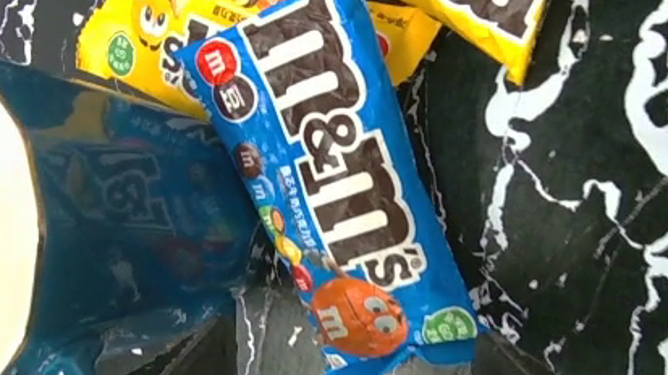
1. Would nudging the camera leftward bring the blue mug closer to the middle of the view?
Yes.
2. Which side of the blue mug is its near side to the gripper, left or right, as the camera sees it?
Right.
